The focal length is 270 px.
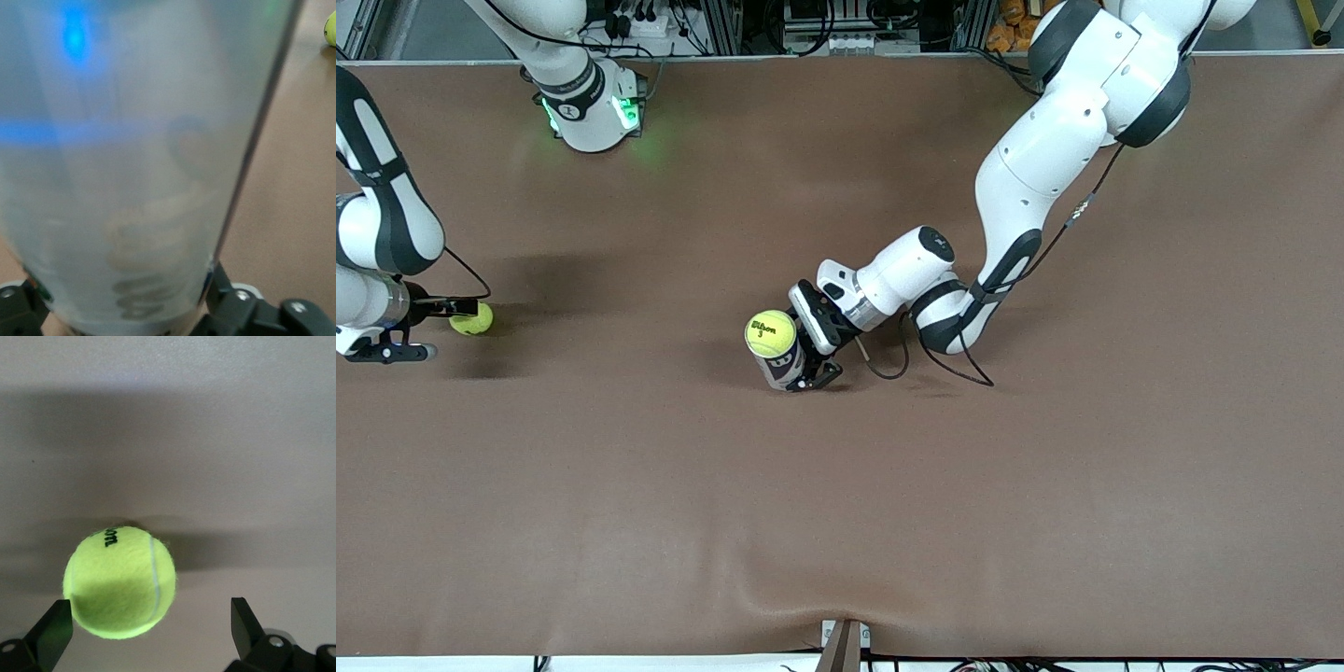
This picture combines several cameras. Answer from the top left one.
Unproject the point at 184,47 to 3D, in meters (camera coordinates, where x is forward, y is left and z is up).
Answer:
(0.152, -0.009, 0.067)

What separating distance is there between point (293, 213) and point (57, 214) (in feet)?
0.651

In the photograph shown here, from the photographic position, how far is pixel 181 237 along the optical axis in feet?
0.481

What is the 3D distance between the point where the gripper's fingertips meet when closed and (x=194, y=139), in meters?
0.089

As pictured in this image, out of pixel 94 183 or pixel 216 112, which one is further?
pixel 216 112

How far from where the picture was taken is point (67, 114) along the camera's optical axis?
0.416 ft

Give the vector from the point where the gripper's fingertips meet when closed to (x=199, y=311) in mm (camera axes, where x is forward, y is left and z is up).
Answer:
(14, -42, -30)

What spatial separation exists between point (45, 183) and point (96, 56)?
65 millimetres

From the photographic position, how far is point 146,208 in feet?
0.436

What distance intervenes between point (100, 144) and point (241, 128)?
0.547 feet

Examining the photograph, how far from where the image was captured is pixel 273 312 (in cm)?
10.9

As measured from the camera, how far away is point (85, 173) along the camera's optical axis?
0.397 ft

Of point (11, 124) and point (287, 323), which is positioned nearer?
point (287, 323)

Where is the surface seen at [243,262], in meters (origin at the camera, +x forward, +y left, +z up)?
(0.203, -0.055, -0.070)

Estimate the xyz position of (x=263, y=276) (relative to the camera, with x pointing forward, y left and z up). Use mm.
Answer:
(196, -67, -77)

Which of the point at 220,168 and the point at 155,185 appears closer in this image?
the point at 155,185

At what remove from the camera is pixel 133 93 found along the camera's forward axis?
0.135m

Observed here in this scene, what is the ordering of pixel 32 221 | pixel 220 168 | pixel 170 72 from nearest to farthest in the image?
pixel 32 221, pixel 170 72, pixel 220 168

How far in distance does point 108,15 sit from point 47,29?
0.097ft

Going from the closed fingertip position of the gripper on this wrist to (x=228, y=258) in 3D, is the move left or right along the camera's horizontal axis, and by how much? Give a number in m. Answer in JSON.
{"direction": "right", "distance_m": 0.066}

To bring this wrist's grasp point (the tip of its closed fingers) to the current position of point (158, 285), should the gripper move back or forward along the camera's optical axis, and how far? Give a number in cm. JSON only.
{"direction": "back", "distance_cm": 4.1}

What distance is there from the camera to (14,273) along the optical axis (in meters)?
0.186

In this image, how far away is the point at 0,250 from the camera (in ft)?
0.649

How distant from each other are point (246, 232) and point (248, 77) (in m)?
0.148

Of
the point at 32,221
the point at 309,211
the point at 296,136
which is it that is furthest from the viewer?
the point at 296,136

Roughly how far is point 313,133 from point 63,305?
0.315 meters

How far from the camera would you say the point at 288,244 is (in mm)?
215
